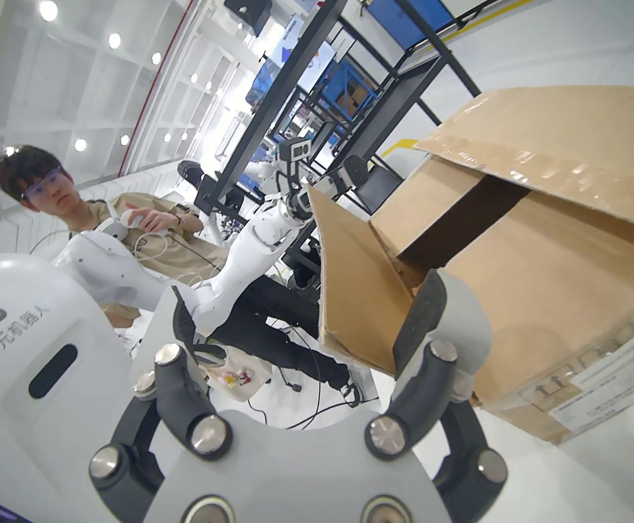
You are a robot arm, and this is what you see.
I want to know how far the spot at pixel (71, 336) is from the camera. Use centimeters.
Roughly 27.0 cm from the viewpoint.
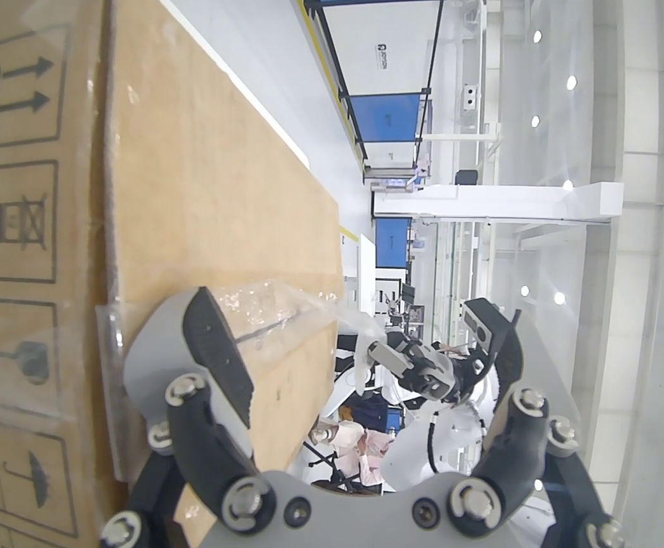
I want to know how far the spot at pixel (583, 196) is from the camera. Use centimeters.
Roughly 421.0 cm from the viewpoint.
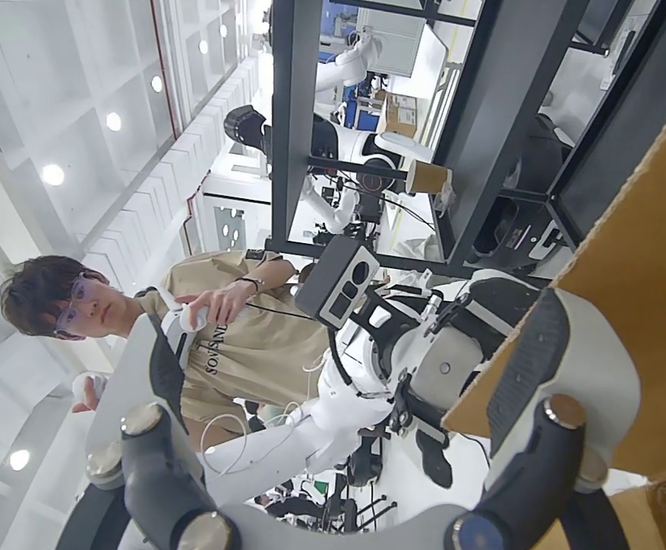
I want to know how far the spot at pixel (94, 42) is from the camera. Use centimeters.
Roughly 402.8 cm from the viewpoint.
